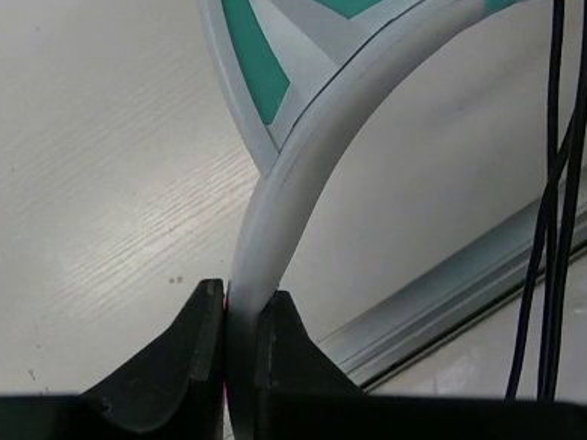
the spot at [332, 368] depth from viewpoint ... 8.9 cm
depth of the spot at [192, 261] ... 37.1 cm
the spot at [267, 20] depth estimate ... 12.0 cm
